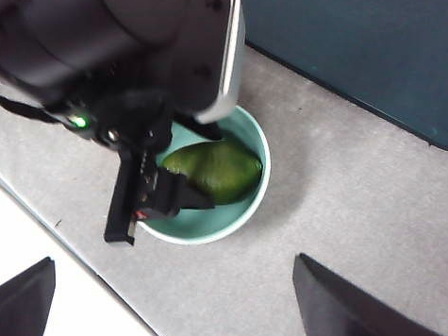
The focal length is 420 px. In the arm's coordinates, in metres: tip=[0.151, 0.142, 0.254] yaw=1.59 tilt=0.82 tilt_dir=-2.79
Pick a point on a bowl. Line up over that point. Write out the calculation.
Bowl: at (261, 189)
Where the gripper would land: (274, 316)
Offset right in the picture ≈ 0.005 m, ignoring height (the point only appears left of the landing spot because of the viewpoint)
Offset up in the picture ≈ 0.084 m
Picture right, in the arm's axes = (cos(yaw), sin(yaw)) = (cos(1.59), sin(1.59)) = (-0.019, 1.000)
Picture up, in the arm's axes = (-sin(yaw), cos(yaw)) = (-1.000, -0.019)
Move = offset right × picture right + offset up × picture up = 0.005 × (-0.019, 1.000) + 0.084 × (-1.000, -0.019) = (-0.084, 0.003) m
Target = tip + move = (0.151, 0.142) + (-0.084, 0.003) = (0.067, 0.145) m
Length of the move = √((-0.084)² + 0.003²) = 0.084 m
Already lined up (within 0.02 m)? 0.084 ≥ 0.02, so no
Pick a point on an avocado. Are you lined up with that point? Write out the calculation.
Avocado: at (216, 171)
Where the gripper would land: (274, 316)
Offset right in the picture ≈ -0.028 m
Offset up in the picture ≈ 0.102 m
Picture right, in the arm's axes = (cos(yaw), sin(yaw)) = (cos(1.59), sin(1.59)) = (-0.019, 1.000)
Picture up, in the arm's axes = (-sin(yaw), cos(yaw)) = (-1.000, -0.019)
Move = offset right × picture right + offset up × picture up = -0.028 × (-0.019, 1.000) + 0.102 × (-1.000, -0.019) = (-0.101, -0.030) m
Target = tip + move = (0.151, 0.142) + (-0.101, -0.030) = (0.050, 0.112) m
Length of the move = √((-0.101)² + (-0.030)²) = 0.105 m
Lined up (within 0.02 m)? 0.105 ≥ 0.02, so no
